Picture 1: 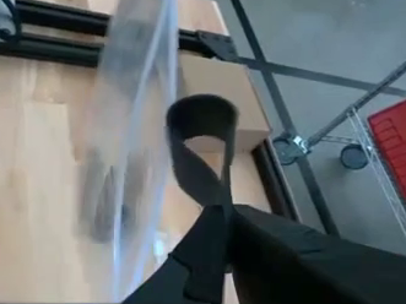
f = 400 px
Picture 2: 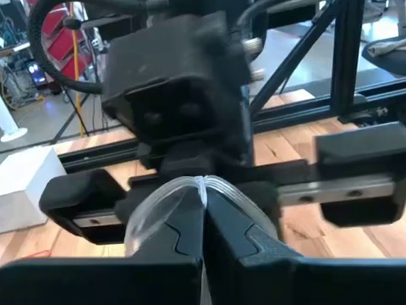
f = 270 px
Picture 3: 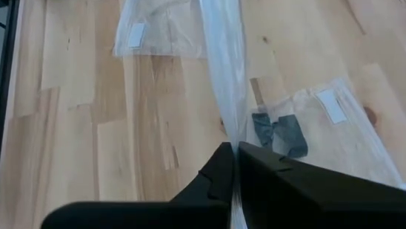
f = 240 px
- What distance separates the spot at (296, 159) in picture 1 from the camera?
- 158 cm
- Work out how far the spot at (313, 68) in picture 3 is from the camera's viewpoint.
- 33 cm
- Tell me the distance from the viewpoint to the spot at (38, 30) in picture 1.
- 45 cm
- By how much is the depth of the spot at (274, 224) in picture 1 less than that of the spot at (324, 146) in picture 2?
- 3 cm
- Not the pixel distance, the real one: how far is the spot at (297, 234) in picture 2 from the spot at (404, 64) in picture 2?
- 150 cm
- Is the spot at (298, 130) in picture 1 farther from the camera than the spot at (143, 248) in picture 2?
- yes
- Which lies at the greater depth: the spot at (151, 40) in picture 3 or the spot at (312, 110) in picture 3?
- the spot at (151, 40) in picture 3
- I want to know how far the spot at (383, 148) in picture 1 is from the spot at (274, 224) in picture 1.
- 133 cm
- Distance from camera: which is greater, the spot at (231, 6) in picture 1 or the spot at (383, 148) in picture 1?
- the spot at (231, 6) in picture 1
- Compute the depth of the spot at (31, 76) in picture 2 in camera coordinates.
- 402 cm
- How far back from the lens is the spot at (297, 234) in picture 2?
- 37 cm
